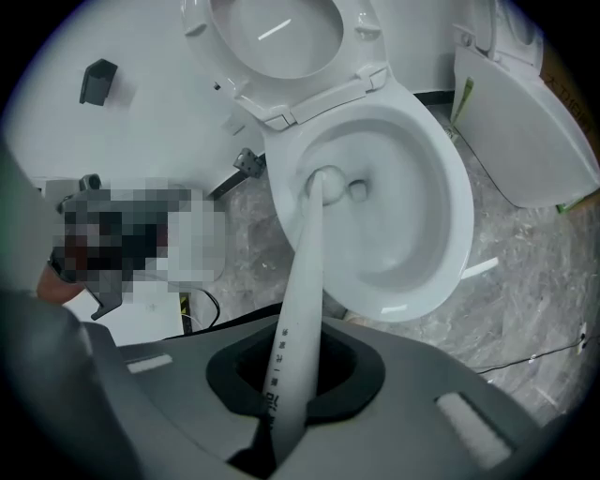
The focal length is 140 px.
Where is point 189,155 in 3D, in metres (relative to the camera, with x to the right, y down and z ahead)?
(-0.669, -0.542, 0.667)

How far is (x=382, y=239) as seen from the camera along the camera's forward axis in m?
0.324

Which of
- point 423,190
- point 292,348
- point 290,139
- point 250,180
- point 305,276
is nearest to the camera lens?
point 292,348

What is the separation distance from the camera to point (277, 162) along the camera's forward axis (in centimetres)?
30.0

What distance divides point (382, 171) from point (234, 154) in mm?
846

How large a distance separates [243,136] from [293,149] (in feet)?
2.029

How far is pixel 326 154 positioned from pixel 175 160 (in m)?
0.940

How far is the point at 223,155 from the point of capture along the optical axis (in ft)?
2.478

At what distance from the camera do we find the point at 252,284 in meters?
0.805

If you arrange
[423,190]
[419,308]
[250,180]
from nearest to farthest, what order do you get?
[419,308]
[423,190]
[250,180]

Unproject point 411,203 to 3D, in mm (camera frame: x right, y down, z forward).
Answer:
(263, -92, 276)

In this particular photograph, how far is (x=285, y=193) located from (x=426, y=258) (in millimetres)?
275

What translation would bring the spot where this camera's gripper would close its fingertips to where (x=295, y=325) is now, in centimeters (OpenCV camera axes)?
(0.5, -0.9, -3.7)

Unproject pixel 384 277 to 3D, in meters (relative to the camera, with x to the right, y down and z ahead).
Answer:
(0.157, 0.063, 0.232)

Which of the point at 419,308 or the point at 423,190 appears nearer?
the point at 419,308

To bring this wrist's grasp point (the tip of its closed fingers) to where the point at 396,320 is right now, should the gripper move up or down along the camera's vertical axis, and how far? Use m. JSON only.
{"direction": "down", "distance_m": 0.049}

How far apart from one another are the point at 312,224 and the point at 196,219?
86.5 centimetres

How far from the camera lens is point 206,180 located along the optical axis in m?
0.914

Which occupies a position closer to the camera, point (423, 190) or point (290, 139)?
point (423, 190)

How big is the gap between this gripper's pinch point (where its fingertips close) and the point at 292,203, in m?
0.200

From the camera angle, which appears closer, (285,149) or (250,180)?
(285,149)

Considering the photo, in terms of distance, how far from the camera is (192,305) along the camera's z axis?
3.773ft

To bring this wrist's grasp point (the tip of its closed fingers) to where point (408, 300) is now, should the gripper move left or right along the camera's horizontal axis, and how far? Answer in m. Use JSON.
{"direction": "right", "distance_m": 0.150}

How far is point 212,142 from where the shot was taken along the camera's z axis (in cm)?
64.1

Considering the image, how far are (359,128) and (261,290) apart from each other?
82.4 cm

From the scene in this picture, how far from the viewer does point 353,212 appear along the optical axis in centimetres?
42.9

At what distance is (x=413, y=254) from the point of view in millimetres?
231
